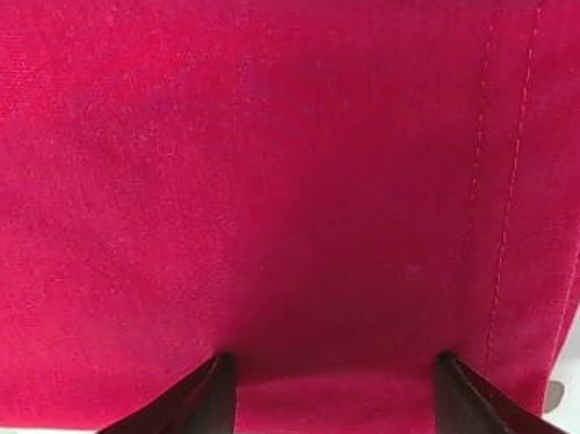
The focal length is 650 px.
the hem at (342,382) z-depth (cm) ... 14.6
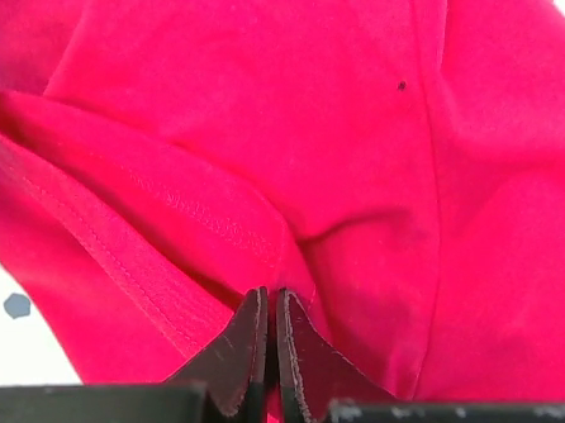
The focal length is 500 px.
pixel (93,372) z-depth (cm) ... 19.7
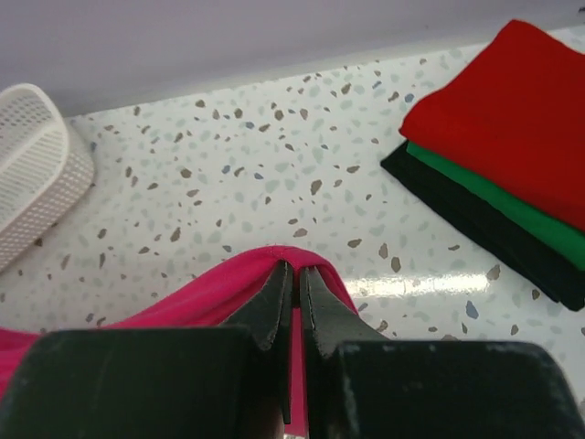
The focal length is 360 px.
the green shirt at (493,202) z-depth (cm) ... 37.6
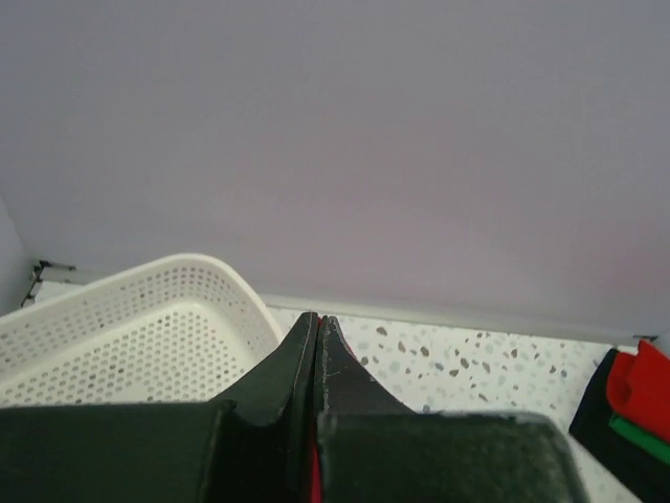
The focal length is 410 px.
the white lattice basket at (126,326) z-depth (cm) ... 55.3
